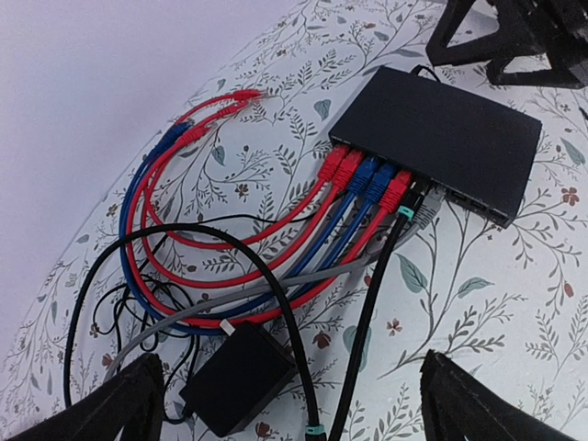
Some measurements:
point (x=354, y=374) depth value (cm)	15.6
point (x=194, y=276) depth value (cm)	25.8
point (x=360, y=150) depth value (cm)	23.8
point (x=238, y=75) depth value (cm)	38.6
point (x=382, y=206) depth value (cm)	21.9
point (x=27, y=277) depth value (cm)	30.4
